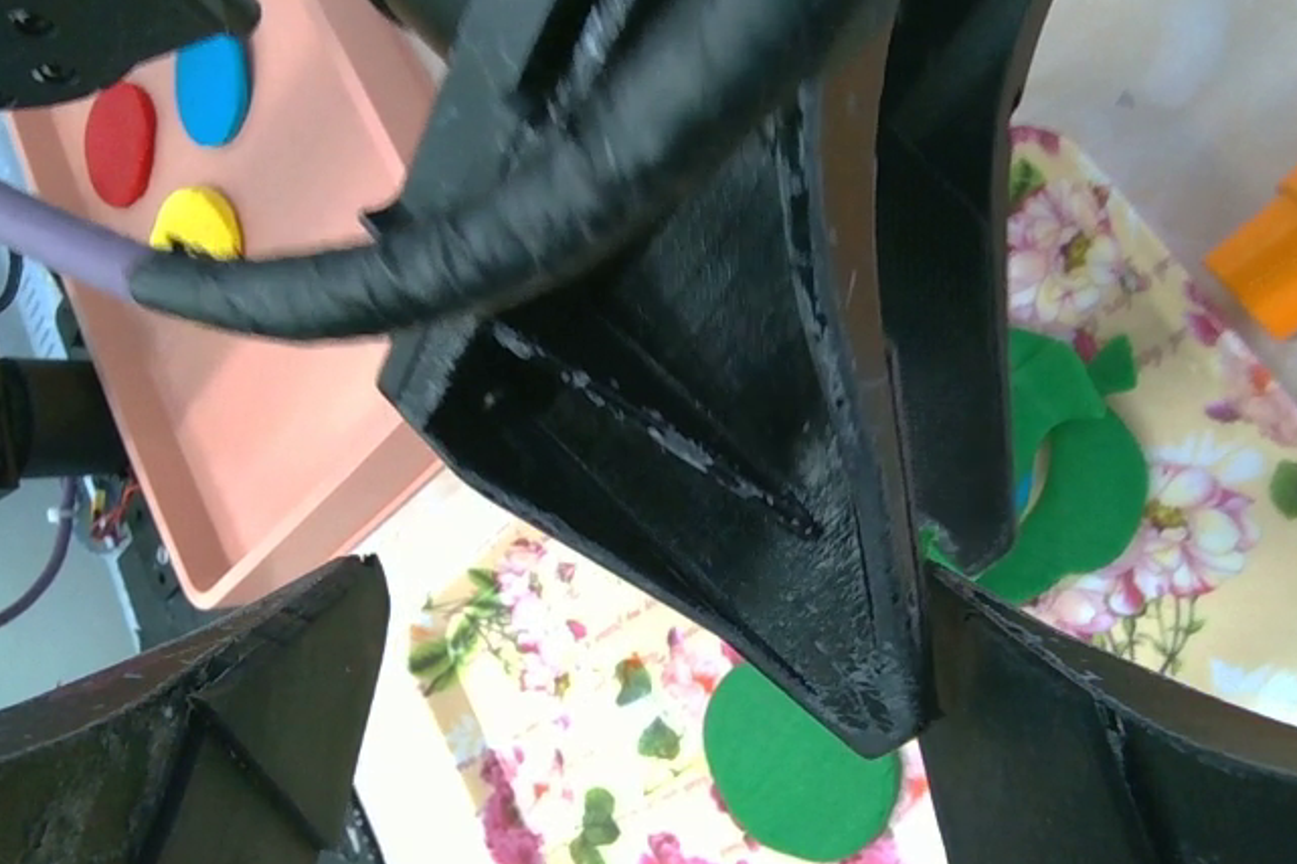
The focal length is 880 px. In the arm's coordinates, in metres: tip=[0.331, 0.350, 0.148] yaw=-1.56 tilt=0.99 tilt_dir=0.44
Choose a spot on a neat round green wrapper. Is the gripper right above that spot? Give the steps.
Neat round green wrapper: at (808, 794)
Going straight down, the gripper lands at: (873, 524)
Gap right in the image ≈ -0.018 m
Gap up in the image ≈ -0.083 m
Image right, in the arm's axes = (cos(yaw), sin(yaw)) = (cos(-1.56), sin(-1.56)) = (0.011, -1.000)
Image up, in the arm's axes = (-sin(yaw), cos(yaw)) = (1.000, 0.011)
Move = gap right * image right + gap up * image up = -0.018 * (0.011, -1.000) + (-0.083) * (1.000, 0.011) = (-0.083, 0.017) m
Goal = tip + move = (0.331, 0.350) + (-0.083, 0.017) = (0.248, 0.367) m
Length of the move = sqrt((-0.083)^2 + 0.017^2) = 0.085 m
Lined up (within 0.02 m)? 0.085 >= 0.02, so no
